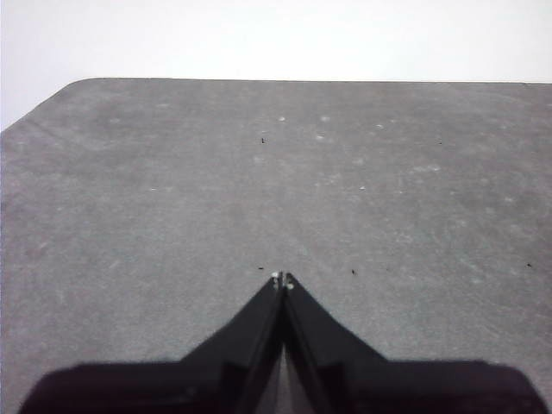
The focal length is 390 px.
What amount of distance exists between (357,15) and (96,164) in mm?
513

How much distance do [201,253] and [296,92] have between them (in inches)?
17.60

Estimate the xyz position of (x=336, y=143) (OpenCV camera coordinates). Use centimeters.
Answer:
(7.2, -8.5, 51.6)

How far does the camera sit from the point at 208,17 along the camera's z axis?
2.276 ft

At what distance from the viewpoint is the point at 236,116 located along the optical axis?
23.33 inches

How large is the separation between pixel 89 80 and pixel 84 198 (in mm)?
433

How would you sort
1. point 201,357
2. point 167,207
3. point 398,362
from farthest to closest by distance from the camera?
point 167,207, point 201,357, point 398,362

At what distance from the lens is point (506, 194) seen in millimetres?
417

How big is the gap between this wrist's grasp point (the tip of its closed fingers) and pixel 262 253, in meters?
0.197

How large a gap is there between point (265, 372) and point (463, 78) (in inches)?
31.70

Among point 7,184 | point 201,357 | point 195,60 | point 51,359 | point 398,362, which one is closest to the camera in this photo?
point 398,362

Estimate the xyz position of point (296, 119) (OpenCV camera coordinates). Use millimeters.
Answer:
(21, -132, 584)

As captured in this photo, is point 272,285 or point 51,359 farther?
point 51,359

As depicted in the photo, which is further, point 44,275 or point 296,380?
point 44,275

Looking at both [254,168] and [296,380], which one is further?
[254,168]

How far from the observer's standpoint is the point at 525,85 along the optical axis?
2.456 feet

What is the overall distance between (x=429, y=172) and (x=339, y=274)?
0.213m

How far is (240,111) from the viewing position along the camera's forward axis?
607 millimetres

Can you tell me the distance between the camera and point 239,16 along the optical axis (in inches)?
27.31

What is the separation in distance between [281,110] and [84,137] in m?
0.282

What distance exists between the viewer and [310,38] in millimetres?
714

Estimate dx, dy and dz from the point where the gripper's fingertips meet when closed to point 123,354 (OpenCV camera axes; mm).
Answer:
(-99, 65, 114)

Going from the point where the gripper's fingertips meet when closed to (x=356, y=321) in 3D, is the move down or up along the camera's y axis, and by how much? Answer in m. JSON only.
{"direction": "down", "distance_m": 0.052}

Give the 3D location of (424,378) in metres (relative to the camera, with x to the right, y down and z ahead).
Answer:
(0.020, 0.024, 0.054)

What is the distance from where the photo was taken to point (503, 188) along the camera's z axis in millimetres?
427

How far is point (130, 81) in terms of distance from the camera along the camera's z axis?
73.0cm

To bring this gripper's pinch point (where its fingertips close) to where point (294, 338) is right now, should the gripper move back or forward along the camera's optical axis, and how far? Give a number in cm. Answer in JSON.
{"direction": "back", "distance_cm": 3.4}
